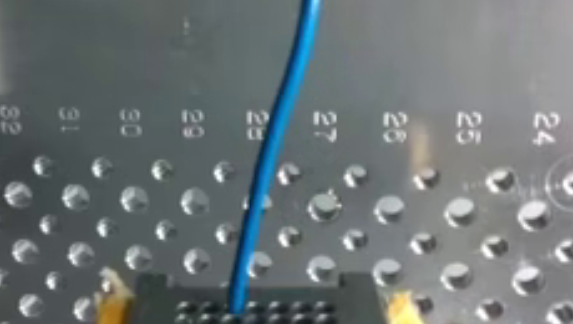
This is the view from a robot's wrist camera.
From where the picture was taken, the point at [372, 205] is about 22 centimetres away.
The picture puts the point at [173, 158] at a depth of 23 centimetres.
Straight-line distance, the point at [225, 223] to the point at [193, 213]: 1 centimetre.
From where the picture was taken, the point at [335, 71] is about 22 centimetres away.
